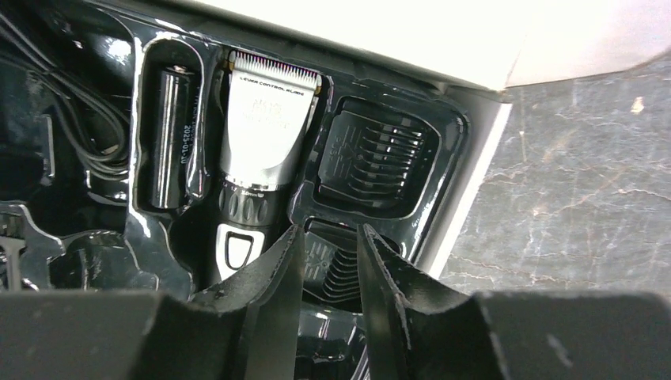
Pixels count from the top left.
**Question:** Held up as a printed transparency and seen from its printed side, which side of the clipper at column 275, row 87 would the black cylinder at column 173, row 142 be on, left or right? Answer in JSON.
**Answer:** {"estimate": "left"}

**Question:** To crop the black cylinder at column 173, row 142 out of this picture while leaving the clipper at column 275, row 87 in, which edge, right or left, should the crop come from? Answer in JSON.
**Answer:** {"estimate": "left"}

